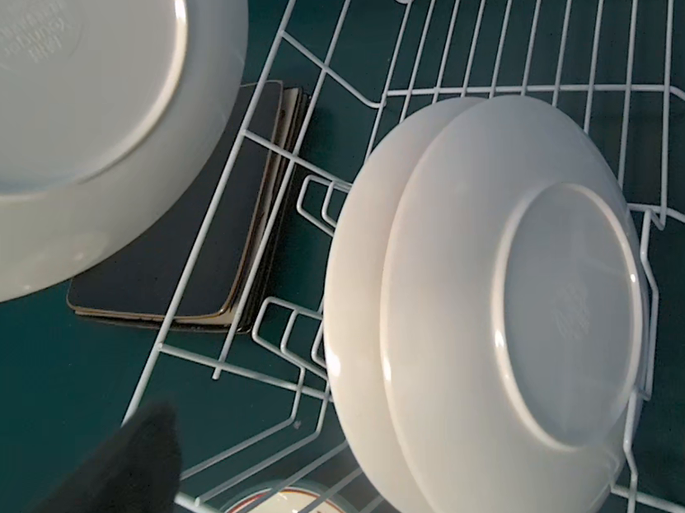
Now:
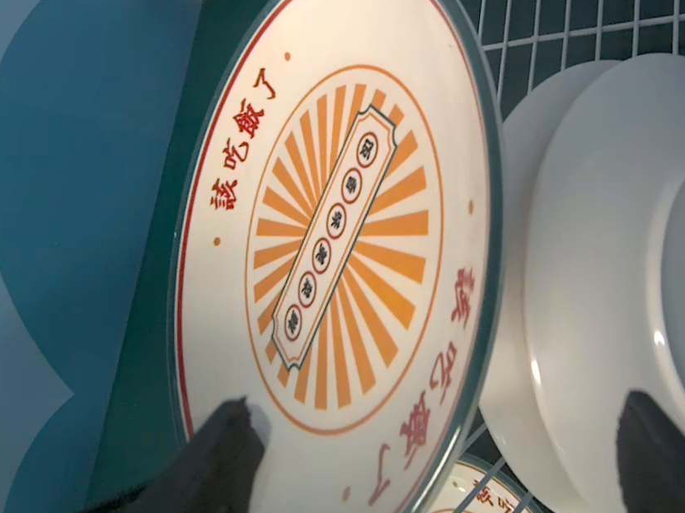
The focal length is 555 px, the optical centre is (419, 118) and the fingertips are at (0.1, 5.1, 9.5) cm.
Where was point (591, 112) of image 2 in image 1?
[460, 136]
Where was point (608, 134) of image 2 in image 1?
[473, 156]
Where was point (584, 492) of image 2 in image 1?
[424, 490]
